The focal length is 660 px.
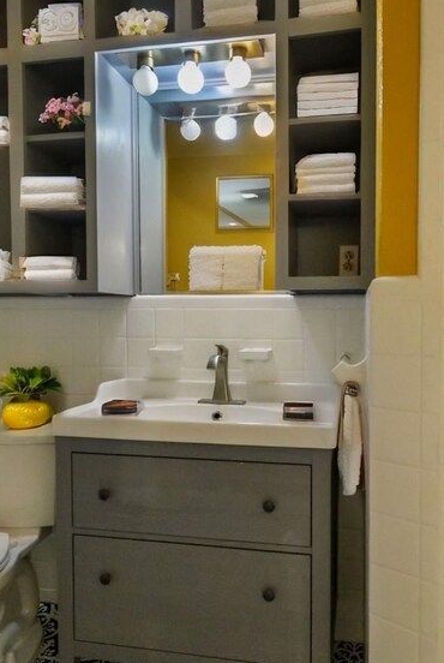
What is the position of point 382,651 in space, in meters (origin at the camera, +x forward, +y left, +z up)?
(1.43, -0.36, -0.72)

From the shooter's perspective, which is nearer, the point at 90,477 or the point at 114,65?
the point at 90,477

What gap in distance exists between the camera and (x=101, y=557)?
194 cm

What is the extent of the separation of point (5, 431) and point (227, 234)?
1.04 metres

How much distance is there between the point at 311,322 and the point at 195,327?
42 cm

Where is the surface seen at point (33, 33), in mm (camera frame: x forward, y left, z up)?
(2262, 627, 978)

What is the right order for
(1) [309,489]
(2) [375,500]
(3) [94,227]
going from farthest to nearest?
(3) [94,227]
(1) [309,489]
(2) [375,500]

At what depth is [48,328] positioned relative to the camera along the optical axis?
253 cm

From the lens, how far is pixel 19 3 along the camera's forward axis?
2.26 m

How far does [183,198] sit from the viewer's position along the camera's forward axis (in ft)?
7.96

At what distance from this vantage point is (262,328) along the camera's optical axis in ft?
7.75

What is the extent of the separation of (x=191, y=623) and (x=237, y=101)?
1768mm

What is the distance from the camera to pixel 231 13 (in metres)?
2.14

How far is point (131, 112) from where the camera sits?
245 cm

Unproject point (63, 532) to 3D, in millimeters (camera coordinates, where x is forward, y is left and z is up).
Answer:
(1961, 490, -620)

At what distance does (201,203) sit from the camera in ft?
7.87

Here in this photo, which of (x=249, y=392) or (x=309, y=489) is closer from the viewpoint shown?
(x=309, y=489)

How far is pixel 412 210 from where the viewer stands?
4.63ft

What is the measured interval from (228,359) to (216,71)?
99 centimetres

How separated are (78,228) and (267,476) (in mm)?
1255

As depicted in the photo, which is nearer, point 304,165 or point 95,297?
point 304,165

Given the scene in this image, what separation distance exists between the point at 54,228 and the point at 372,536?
1.61m

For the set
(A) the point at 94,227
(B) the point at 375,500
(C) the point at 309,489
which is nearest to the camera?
(B) the point at 375,500
